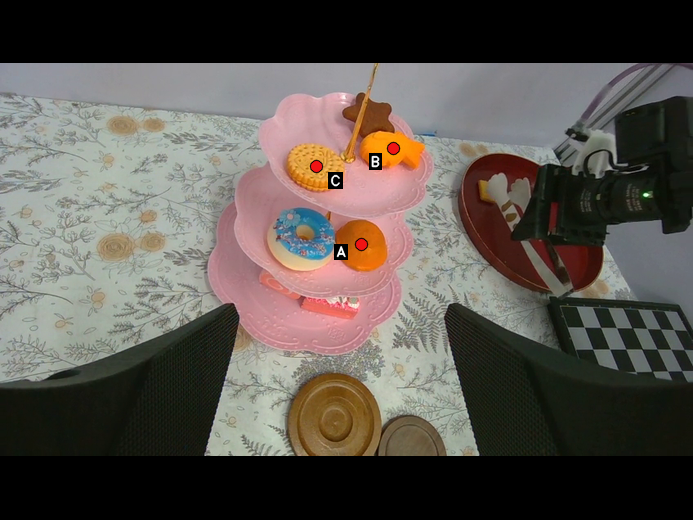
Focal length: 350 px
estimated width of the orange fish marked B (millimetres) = 32
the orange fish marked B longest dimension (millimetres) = 60
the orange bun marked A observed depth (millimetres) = 375
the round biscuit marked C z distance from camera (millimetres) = 285
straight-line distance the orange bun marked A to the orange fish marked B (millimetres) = 105
